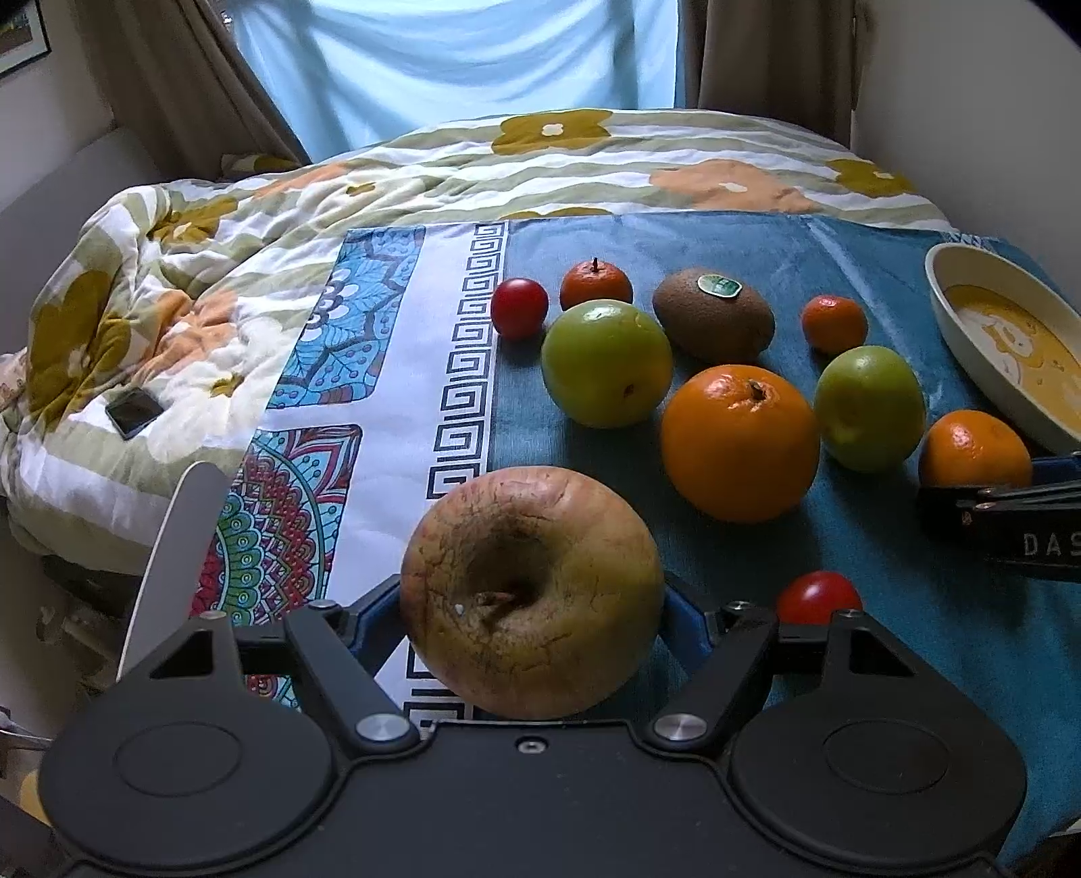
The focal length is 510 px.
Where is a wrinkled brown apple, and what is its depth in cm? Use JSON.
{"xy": [534, 580], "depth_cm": 11.8}
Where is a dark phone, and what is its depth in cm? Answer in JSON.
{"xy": [133, 410], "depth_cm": 59.0}
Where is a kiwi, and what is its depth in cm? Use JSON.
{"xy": [718, 327], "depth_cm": 21.4}
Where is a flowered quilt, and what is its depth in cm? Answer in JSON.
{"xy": [189, 288], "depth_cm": 76.9}
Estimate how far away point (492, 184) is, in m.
0.842
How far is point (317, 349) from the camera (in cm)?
27.8
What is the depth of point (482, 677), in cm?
11.3
